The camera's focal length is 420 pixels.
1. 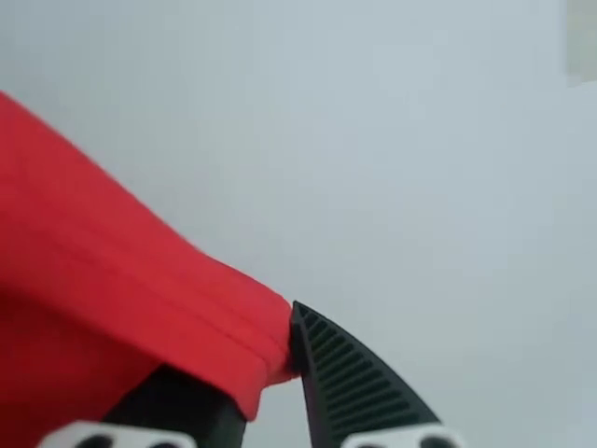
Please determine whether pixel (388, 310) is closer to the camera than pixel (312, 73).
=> no
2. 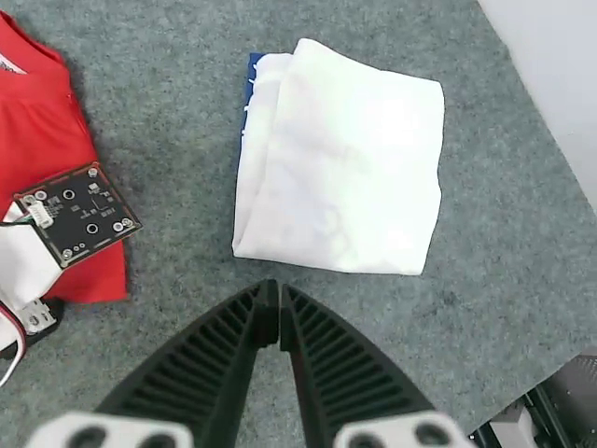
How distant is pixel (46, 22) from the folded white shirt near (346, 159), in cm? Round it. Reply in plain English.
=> My estimate is 26 cm.
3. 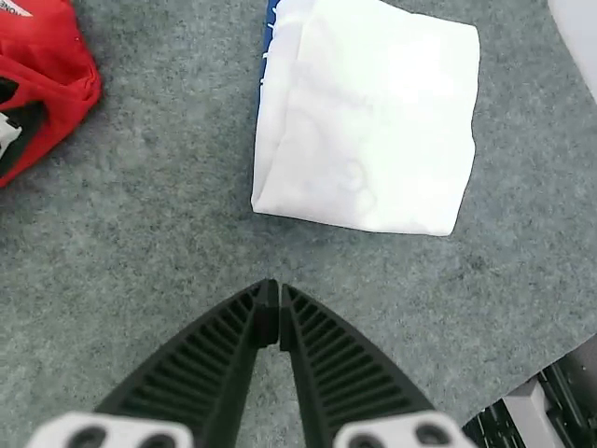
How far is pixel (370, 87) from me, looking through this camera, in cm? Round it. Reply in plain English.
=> That's 28 cm.
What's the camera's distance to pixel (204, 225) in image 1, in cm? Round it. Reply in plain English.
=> About 28 cm from the camera.
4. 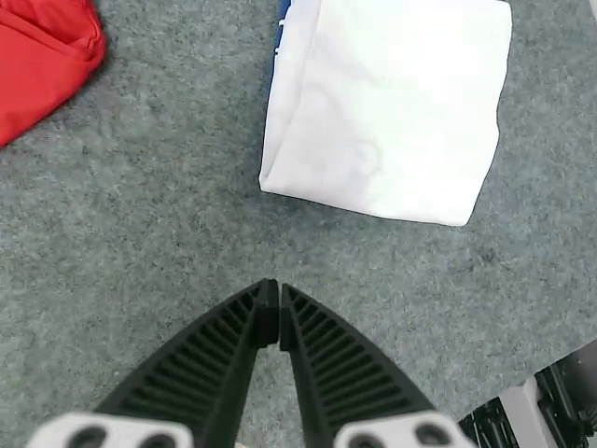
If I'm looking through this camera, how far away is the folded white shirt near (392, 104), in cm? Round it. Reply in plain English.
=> Roughly 27 cm from the viewpoint.
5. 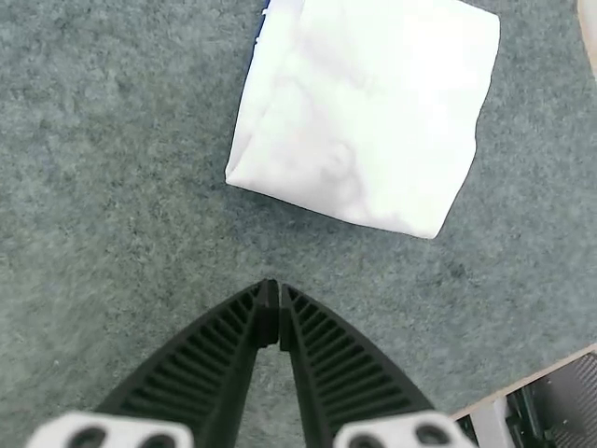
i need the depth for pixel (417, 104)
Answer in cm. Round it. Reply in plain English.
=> 26 cm or so.
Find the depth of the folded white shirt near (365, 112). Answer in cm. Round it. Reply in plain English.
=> 25 cm from the camera.
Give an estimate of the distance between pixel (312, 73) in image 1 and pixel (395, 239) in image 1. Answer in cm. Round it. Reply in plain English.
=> That's roughly 12 cm.
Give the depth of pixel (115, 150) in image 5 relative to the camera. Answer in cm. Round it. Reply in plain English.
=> It's roughly 27 cm from the lens.
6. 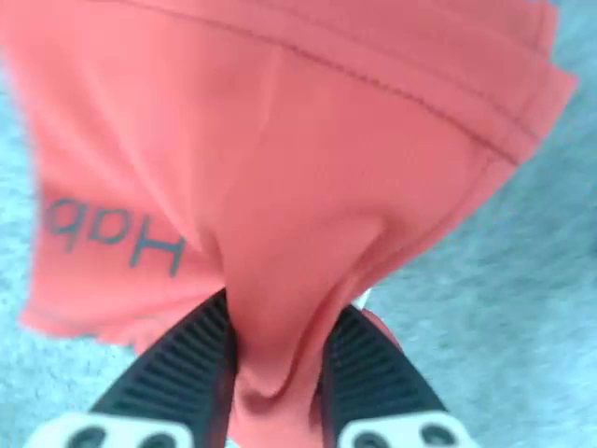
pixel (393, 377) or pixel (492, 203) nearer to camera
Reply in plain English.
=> It looks like pixel (393, 377) is nearer.
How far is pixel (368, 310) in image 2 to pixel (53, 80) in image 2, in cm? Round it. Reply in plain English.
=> Approximately 29 cm.
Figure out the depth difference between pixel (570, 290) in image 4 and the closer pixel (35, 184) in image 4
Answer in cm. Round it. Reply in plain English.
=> That's about 7 cm.
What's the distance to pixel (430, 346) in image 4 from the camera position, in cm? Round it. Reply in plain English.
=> Pixel (430, 346) in image 4 sits about 31 cm away.
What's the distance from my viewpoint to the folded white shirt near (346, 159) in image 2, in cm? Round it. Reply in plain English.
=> Close to 31 cm.
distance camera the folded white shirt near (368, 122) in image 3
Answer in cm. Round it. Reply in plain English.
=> The depth is 28 cm.
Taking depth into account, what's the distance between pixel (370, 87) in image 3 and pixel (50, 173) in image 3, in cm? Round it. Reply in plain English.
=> Best guess: 22 cm.
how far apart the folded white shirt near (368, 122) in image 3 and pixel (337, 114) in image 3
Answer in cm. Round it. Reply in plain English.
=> 2 cm
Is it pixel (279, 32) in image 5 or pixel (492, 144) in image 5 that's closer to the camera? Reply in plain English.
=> The closer one is pixel (279, 32) in image 5.
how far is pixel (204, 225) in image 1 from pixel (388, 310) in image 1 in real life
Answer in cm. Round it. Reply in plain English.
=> Around 14 cm.
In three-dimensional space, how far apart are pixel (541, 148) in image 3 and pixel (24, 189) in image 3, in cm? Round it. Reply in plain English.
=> Around 40 cm, point to point.
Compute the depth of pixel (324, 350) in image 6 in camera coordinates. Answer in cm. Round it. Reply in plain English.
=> Around 10 cm.
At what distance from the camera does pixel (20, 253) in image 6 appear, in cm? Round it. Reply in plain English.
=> Close to 19 cm.
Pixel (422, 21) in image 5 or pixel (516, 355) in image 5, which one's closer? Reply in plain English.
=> Pixel (422, 21) in image 5 is in front.
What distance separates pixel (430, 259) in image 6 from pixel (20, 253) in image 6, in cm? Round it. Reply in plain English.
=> Straight line: 18 cm.
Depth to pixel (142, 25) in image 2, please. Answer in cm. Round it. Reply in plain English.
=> I'd estimate 35 cm.
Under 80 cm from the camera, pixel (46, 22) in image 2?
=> yes
